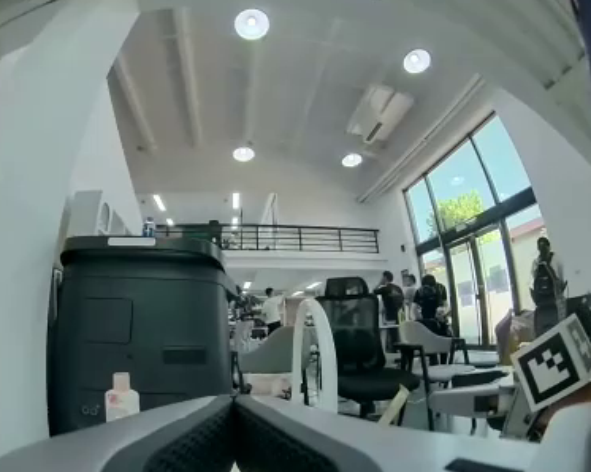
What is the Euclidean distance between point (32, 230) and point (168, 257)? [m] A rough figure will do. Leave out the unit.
0.4
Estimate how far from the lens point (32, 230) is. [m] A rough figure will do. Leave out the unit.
0.4
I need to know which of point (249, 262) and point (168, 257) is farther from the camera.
point (249, 262)
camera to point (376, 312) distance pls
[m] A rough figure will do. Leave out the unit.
1.8
